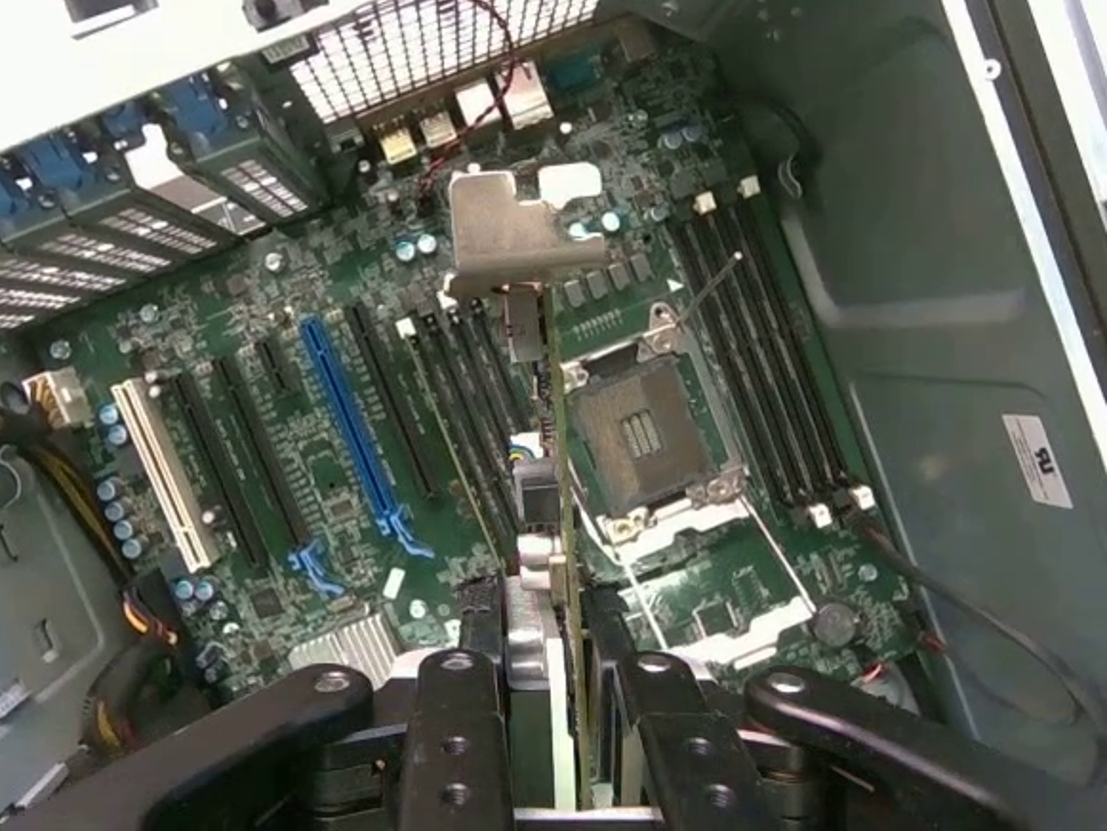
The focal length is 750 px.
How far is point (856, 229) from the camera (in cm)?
28.1
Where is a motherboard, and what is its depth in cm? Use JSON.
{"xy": [309, 435], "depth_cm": 32.8}
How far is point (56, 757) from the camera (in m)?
0.252
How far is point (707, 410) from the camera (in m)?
0.333
